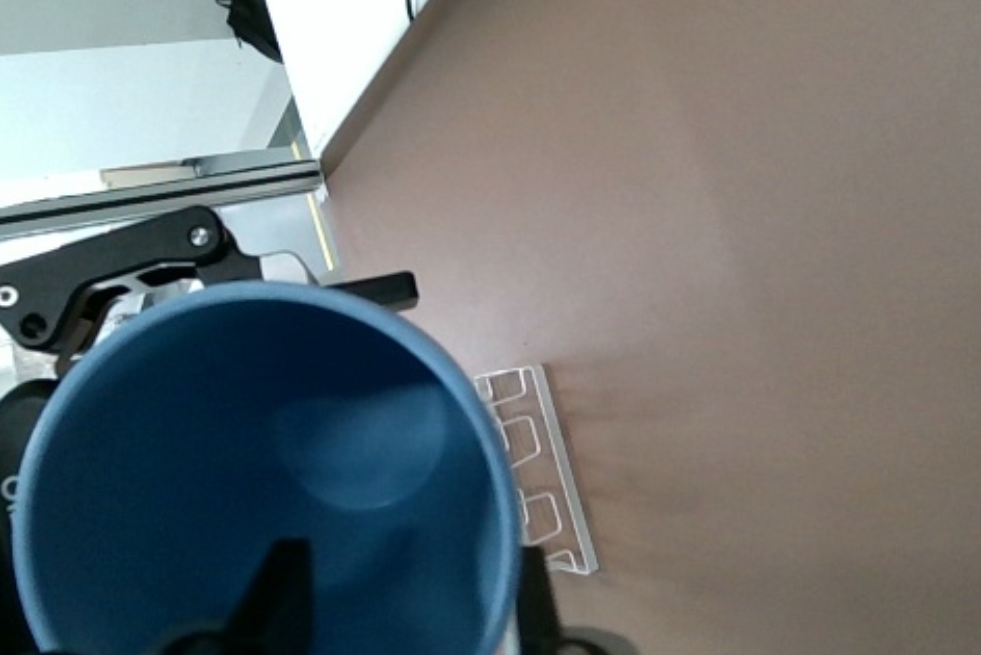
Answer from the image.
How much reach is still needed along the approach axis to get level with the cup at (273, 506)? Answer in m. 0.033 m
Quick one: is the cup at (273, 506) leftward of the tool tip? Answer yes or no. Yes
